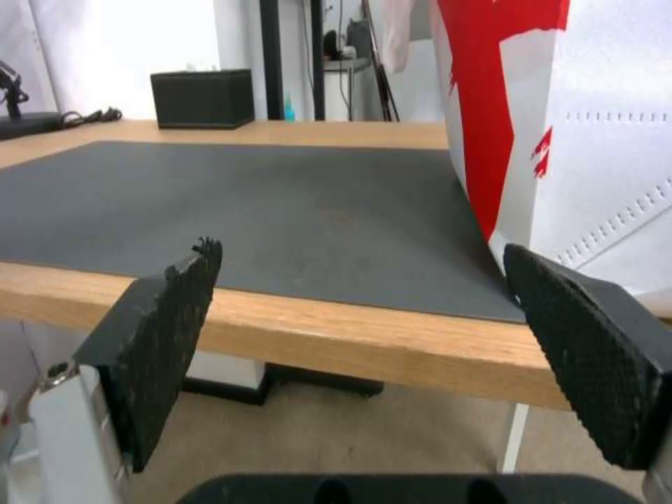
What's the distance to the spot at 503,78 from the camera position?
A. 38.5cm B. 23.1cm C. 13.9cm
B. 23.1cm
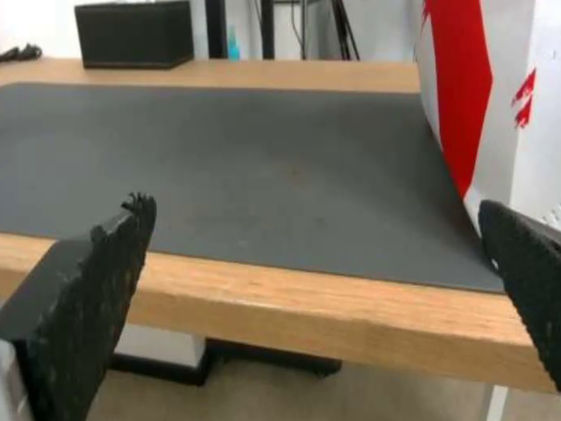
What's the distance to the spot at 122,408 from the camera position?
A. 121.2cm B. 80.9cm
A. 121.2cm
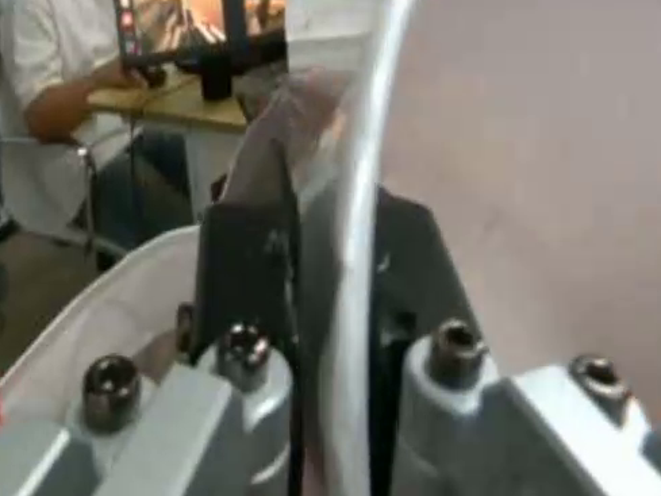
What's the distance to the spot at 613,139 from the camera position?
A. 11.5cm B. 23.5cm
B. 23.5cm
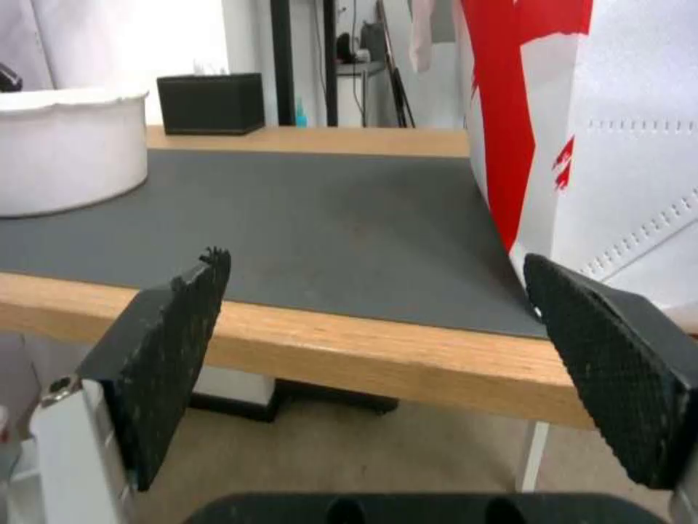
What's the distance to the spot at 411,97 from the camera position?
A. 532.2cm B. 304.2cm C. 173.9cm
B. 304.2cm
